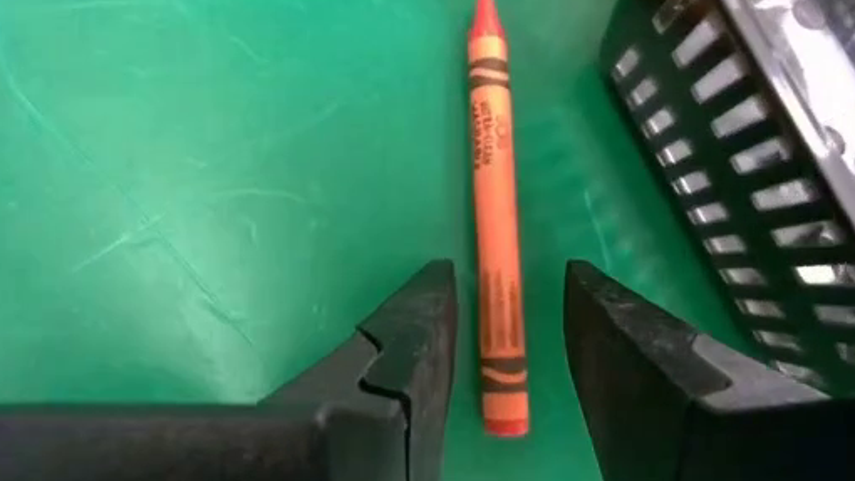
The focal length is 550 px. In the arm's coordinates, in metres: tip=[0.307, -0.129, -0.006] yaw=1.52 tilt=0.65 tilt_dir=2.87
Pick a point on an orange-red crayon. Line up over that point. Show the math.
Orange-red crayon: at (497, 220)
Spot straight below the gripper: (521, 290)
Error right in the picture ≈ -0.006 m
Error up in the picture ≈ 0.013 m
Picture right, in the arm's axes = (cos(yaw), sin(yaw)) = (cos(1.52), sin(1.52)) = (0.051, 0.999)
Picture up, in the arm's axes = (-sin(yaw), cos(yaw)) = (-0.999, 0.051)
Move = error right · picture right + error up · picture up = -0.006 · (0.051, 0.999) + 0.013 · (-0.999, 0.051) = (-0.013, -0.005) m
New position = tip + move = (0.307, -0.129) + (-0.013, -0.005) = (0.294, -0.134) m
Length of the move = √((-0.013)² + (-0.005)²) = 0.014 m
Already lined up (within 0.02 m)? 0.014 < 0.02, so yes
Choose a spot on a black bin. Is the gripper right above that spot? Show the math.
Black bin: at (773, 188)
Spot straight below the gripper: (521, 290)
Error right in the picture ≈ 0.030 m
Error up in the picture ≈ 0.013 m
Picture right, in the arm's axes = (cos(yaw), sin(yaw)) = (cos(1.52), sin(1.52)) = (0.051, 0.999)
Picture up, in the arm's axes = (-sin(yaw), cos(yaw)) = (-0.999, 0.051)
Move = error right · picture right + error up · picture up = 0.030 · (0.051, 0.999) + 0.013 · (-0.999, 0.051) = (-0.011, 0.031) m
New position = tip + move = (0.307, -0.129) + (-0.011, 0.031) = (0.296, -0.098) m
Length of the move = √((-0.011)² + 0.031²) = 0.033 m
Lined up (within 0.02 m)? 0.033 ≥ 0.02, so no
